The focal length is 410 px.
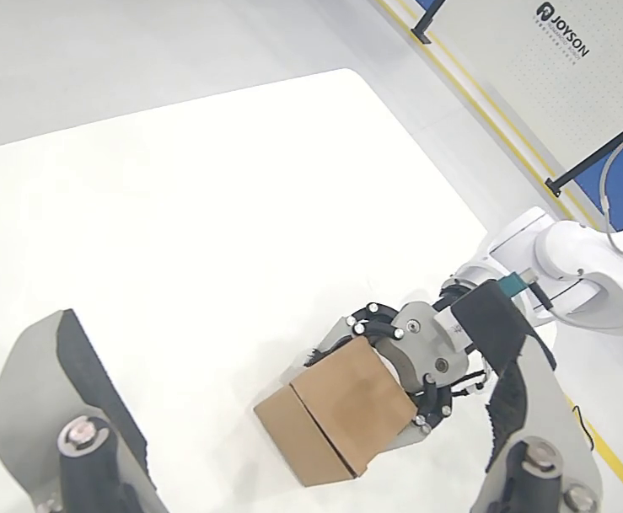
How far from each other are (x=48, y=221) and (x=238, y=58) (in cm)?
163.8

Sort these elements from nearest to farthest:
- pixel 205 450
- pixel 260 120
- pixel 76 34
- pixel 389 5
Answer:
pixel 205 450 < pixel 260 120 < pixel 76 34 < pixel 389 5

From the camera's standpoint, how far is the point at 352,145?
0.621 m

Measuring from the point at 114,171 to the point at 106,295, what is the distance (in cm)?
12.5

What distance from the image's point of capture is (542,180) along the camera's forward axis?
2830 millimetres

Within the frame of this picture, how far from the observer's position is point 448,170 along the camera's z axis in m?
2.220

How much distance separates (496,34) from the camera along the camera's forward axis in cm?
276.1

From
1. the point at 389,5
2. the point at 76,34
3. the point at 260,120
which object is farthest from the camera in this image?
the point at 389,5

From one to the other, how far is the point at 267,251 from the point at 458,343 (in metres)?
0.211

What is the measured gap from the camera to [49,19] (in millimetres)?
1353

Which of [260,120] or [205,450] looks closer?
[205,450]

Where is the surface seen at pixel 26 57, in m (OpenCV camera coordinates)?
(-0.828, -0.580, 1.225)

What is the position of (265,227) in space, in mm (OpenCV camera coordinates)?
(-50, -31, 444)

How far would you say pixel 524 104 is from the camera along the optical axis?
2824mm

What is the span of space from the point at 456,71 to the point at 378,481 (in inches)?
124.84

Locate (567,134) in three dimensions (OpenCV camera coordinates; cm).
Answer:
(169.6, -81.1, 273.8)

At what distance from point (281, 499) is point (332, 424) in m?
0.093

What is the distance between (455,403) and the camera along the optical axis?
463mm

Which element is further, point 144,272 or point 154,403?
point 144,272

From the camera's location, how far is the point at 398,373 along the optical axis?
1.091 feet

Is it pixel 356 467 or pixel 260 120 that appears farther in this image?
pixel 260 120

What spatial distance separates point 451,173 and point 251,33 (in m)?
1.187

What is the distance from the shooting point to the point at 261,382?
1.129ft
